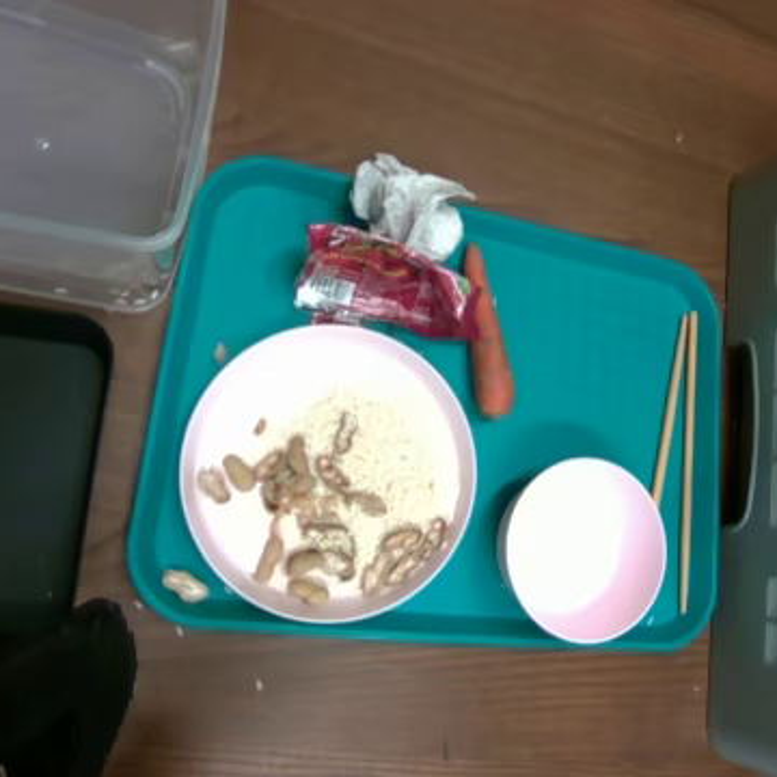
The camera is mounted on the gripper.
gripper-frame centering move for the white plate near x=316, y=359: 10 cm left, 11 cm down
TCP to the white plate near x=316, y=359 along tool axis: 35 cm
